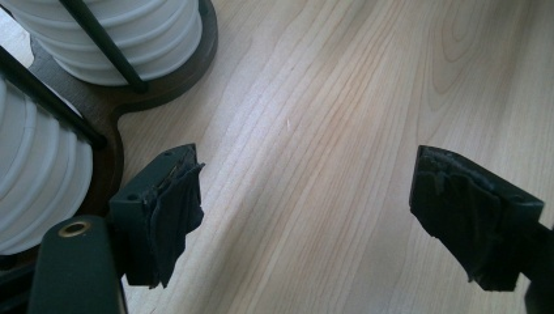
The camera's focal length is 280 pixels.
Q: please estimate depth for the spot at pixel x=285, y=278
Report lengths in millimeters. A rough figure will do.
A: ~146 millimetres
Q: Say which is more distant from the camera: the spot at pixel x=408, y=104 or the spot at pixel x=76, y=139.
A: the spot at pixel x=408, y=104
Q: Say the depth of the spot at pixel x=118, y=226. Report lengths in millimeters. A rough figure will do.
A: ~66 millimetres
